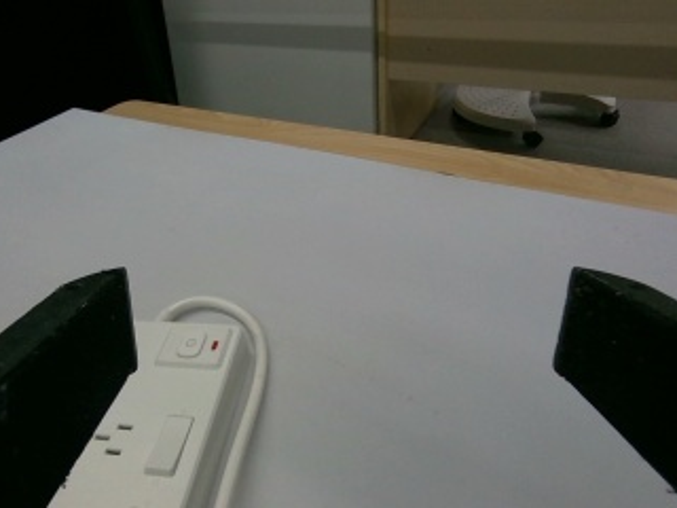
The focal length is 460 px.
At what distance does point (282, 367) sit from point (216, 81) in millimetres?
1642

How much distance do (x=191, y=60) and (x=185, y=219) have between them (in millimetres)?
1511

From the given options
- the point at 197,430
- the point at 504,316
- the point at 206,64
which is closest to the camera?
the point at 197,430

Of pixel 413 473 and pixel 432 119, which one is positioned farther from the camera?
pixel 432 119

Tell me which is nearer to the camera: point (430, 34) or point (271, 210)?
point (271, 210)

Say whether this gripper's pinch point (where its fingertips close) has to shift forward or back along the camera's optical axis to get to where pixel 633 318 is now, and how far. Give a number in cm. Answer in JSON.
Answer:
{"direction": "back", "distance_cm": 3.3}

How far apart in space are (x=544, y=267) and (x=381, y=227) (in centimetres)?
12.0

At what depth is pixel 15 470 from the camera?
0.057m

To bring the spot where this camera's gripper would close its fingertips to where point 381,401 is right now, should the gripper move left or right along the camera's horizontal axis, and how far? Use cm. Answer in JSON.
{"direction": "right", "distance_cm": 2.3}

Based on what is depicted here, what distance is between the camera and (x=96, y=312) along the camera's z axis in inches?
2.98

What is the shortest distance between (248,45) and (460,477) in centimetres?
161.4

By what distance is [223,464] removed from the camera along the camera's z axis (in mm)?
218

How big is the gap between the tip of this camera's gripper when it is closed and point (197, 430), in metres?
0.142

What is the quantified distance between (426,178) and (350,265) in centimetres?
13.9

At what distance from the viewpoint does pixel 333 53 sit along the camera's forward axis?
1.463 m

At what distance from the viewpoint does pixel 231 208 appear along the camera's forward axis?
409mm

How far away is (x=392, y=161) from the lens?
1.610 ft

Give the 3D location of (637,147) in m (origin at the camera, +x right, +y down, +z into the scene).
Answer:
(1.023, -0.368, 1.655)

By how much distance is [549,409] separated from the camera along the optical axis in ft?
0.793

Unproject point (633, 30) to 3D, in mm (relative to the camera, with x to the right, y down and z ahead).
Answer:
(707, -538, 1158)

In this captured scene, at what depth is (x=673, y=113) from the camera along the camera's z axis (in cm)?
184.1

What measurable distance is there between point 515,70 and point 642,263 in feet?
3.815

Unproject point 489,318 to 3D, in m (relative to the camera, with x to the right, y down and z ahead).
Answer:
(0.093, 0.040, 0.292)

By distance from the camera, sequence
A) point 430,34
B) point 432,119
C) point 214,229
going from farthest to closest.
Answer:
point 432,119 > point 430,34 > point 214,229

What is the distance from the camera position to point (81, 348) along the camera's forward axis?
72 millimetres

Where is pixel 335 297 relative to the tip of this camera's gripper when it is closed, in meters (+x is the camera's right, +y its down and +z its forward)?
(-0.002, 0.023, 0.200)
